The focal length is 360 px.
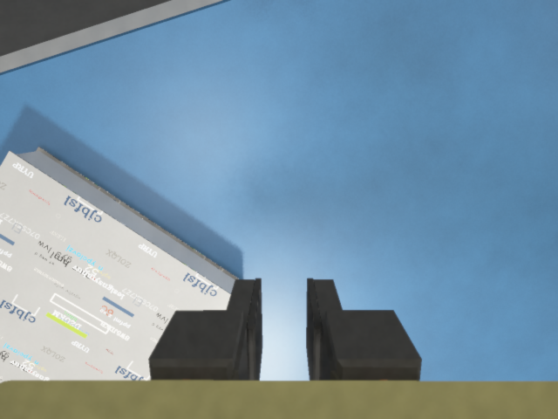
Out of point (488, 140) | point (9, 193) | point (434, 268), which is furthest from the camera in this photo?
point (434, 268)

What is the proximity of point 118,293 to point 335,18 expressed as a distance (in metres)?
0.21

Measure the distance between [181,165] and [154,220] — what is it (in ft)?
0.14

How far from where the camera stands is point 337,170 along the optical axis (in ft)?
0.77

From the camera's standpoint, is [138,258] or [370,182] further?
[370,182]

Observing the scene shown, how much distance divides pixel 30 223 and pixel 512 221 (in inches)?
11.97

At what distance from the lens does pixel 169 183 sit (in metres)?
0.23

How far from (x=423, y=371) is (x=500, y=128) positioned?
18.2 centimetres

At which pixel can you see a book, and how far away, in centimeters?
[88, 277], 21.9 centimeters

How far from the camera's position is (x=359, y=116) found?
227 mm

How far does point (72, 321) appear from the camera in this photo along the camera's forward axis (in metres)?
0.23

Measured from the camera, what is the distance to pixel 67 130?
0.735 ft

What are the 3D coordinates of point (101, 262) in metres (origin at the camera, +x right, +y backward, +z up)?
(-0.106, -0.217, -0.031)

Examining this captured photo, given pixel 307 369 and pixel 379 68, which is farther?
pixel 307 369

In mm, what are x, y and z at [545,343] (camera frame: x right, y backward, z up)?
(200, -273, -100)

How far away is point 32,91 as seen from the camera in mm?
218

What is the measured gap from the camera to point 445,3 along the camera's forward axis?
213 millimetres

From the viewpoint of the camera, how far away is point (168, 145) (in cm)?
22.8
